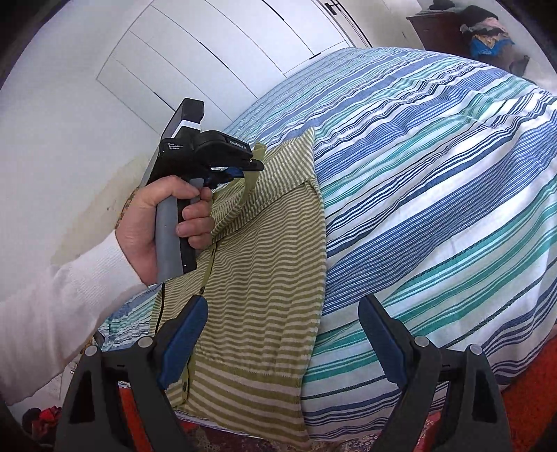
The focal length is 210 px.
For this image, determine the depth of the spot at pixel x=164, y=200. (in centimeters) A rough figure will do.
Roughly 18 cm.
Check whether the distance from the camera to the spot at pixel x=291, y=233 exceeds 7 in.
yes
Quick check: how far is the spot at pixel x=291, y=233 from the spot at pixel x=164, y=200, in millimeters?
Roughly 153 mm in a straight line.
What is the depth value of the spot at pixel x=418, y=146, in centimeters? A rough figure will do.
21 cm or so.
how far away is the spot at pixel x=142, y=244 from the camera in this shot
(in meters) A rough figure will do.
Roughly 0.18 m.
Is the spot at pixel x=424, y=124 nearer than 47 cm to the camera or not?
yes
